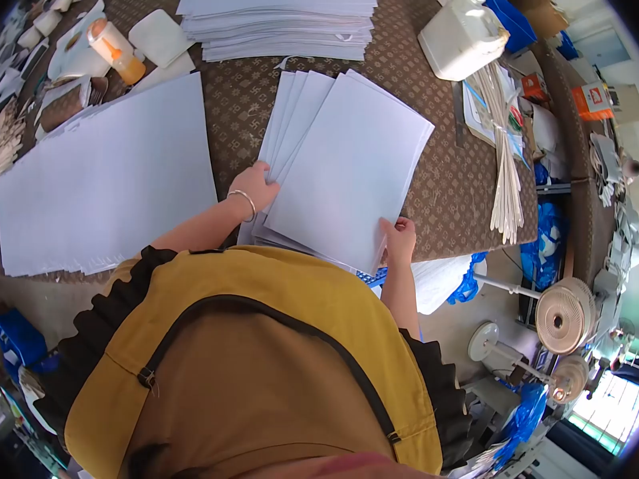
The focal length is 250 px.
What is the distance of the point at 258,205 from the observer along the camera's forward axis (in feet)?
1.385

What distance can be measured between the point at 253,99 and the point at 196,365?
0.546 meters

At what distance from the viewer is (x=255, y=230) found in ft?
1.612

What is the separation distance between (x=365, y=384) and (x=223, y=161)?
1.630 ft

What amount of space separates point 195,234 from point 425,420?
0.370 m

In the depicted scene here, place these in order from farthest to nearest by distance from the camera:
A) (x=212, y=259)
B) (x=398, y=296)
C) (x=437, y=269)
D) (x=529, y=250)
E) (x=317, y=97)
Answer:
1. (x=529, y=250)
2. (x=437, y=269)
3. (x=317, y=97)
4. (x=398, y=296)
5. (x=212, y=259)

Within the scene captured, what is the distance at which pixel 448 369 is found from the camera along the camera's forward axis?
20.6 cm

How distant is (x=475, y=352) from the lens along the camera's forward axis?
1468 mm

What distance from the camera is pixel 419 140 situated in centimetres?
54.5

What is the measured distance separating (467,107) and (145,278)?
88.2 centimetres

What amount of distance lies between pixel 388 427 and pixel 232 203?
0.369 meters

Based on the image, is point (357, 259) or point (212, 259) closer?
point (212, 259)

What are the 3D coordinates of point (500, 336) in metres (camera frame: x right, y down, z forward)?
(1.504, 0.810, 1.513)

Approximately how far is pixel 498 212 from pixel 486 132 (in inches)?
10.34

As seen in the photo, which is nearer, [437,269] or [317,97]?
[317,97]

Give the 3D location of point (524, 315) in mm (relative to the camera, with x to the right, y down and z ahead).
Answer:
(1715, 637, 1435)

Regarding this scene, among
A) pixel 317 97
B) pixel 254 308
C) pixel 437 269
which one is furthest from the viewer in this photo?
pixel 437 269

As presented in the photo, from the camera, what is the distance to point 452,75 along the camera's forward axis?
540mm

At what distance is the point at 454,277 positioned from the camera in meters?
1.184

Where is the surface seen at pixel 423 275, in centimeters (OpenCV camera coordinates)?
(52.9, 18.4, 116.5)

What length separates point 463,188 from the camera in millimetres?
611

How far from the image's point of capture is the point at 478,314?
1.518 meters

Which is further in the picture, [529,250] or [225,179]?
[529,250]
